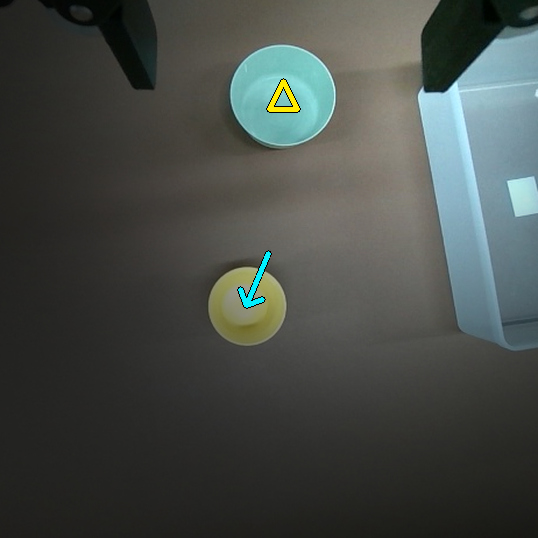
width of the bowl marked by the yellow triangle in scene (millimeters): 120
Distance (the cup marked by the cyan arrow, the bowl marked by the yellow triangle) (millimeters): 262
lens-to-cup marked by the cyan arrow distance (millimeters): 501
